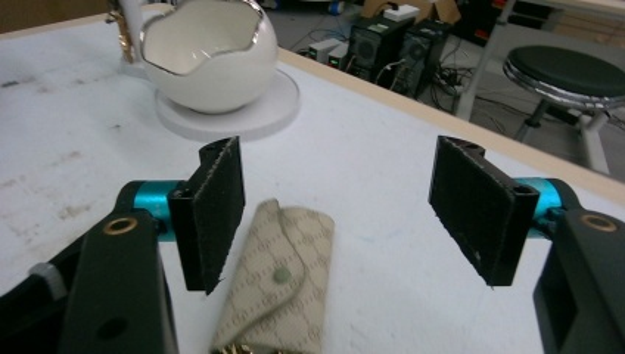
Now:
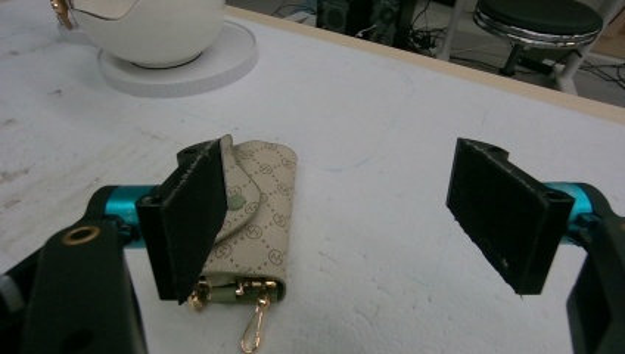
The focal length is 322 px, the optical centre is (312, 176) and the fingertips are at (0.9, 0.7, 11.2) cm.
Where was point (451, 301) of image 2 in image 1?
out of view
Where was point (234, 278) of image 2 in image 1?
[276, 350]
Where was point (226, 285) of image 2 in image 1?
out of view
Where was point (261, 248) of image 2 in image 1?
[302, 324]
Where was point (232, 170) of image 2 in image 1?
[278, 239]
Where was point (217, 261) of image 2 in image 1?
[262, 334]
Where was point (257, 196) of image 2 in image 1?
[301, 271]
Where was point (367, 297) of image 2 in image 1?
out of view
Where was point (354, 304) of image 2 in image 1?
out of view
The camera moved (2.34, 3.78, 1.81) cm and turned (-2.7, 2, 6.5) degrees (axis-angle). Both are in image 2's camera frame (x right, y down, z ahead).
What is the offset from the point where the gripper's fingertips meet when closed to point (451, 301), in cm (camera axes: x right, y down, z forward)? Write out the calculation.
Match in image 1: out of view, so can't triangulate
Depth ≈ 17.3 cm
Right of the camera ≈ 7.6 cm
Down from the camera ≈ 6.8 cm
Offset = (right, down, depth) - fingertips = (7.6, 6.8, 17.3) - (0.9, 0.7, 11.2) = (6.7, 6.1, 6.1) cm
Between the fingers? no
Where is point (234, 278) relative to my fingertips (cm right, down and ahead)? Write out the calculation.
Match in image 1: (276, 350)
Lens distortion: small
With the camera's turn undone = (276, 350) rotated by (2.7, -2, -6.5) degrees = (284, 335)
Parallax in y = 335 - 278 = 57 px
Pixels from centre = 335 - 176 = 159 px
Depth = (focal length × move down - pixels from centre × move ahead) / parallax = (322 × 3.78 - 159 × 1.81) / 57 = (1217.16 - 287.79) / 57 = 929.37 / 57 = 16.3 cm
Right of the camera = (x - centre x) × depth / focal length = (234 - 312) × 16.3 / 322 = -3.9 cm
Down from the camera = (y - centre y) × depth / focal length = (278 - 176) × 16.3 / 322 = 5.2 cm
Offset = (right, down, depth) - fingertips = (-3.9, 5.2, 16.3) - (0.9, 0.7, 11.2) = (-4.8, 4.5, 5.1) cm
Between the fingers? no
